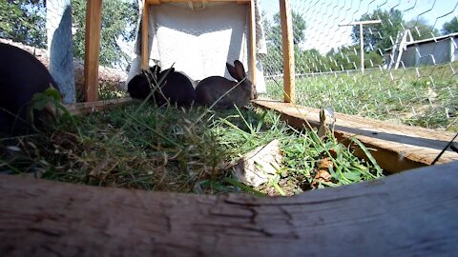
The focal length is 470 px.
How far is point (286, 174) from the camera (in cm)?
133.1
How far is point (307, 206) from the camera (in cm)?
92.3
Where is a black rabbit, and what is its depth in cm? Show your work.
Position in the image: (166, 88)
Edges: (129, 82), (195, 91)
Apparent span = sqrt((195 - 129)^2 + (91 - 82)^2) = 67 px
Real span: about 32.6 cm
Depth = focal length * real span / apparent span = 470 * 32.6 / 67 = 228.7 cm
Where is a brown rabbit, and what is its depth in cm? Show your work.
Position in the image: (224, 88)
Edges: (196, 96), (252, 83)
Apparent span = sqrt((252 - 196)^2 + (96 - 83)^2) = 57 px
Real span: about 31.5 cm
Depth = focal length * real span / apparent span = 470 * 31.5 / 57 = 259.7 cm
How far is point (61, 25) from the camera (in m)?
2.043
